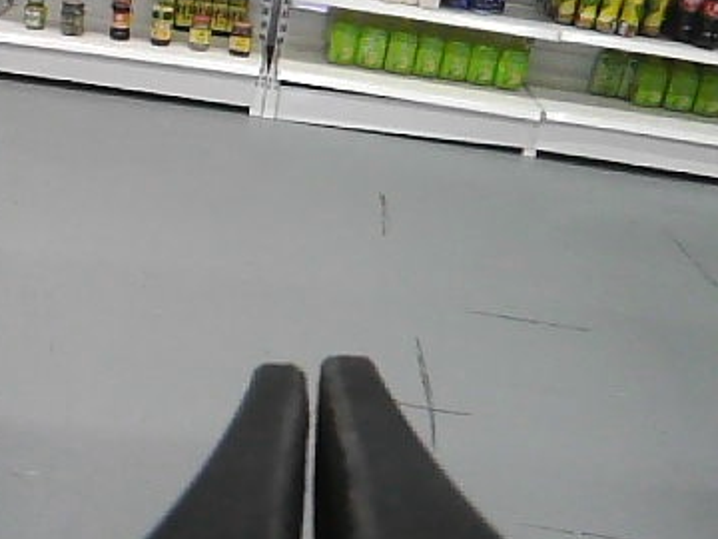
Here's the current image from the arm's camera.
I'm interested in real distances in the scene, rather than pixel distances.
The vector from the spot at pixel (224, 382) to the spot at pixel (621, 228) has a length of 150 cm.
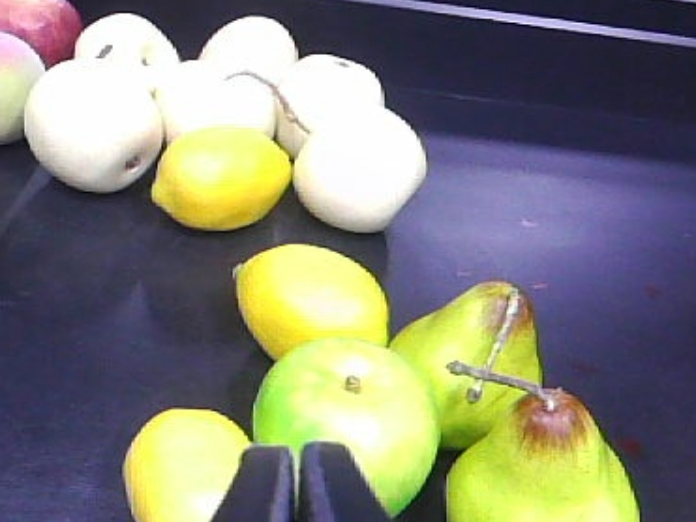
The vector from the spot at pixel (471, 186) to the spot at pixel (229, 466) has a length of 39 cm.
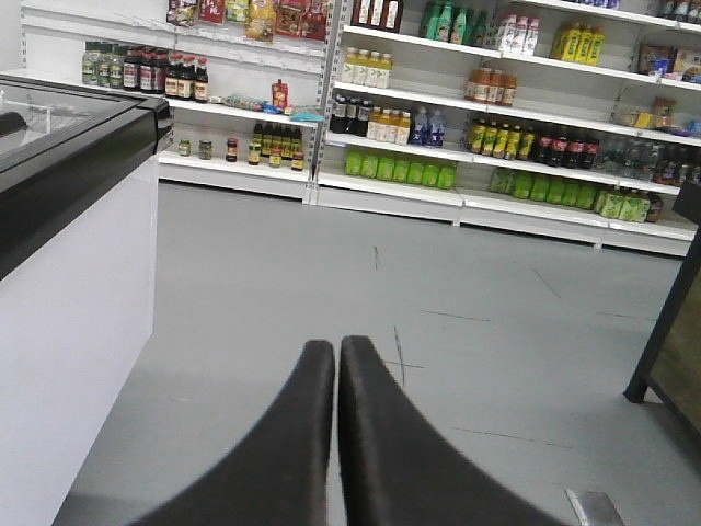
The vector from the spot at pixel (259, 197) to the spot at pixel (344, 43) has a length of 108 cm.
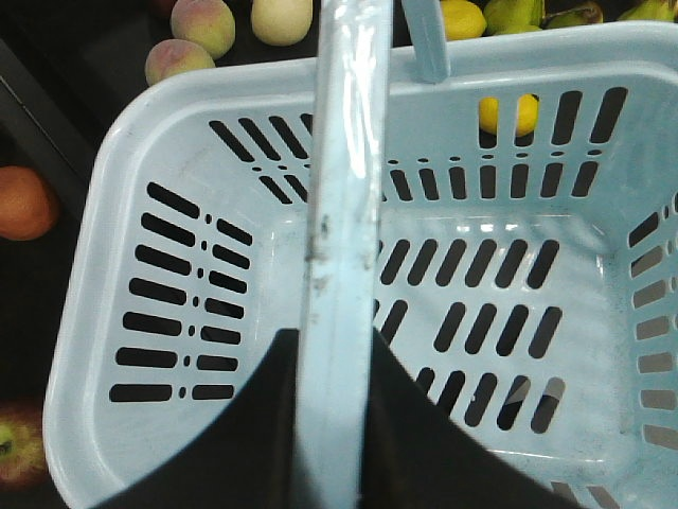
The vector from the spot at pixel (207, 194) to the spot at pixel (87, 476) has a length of 15 cm.
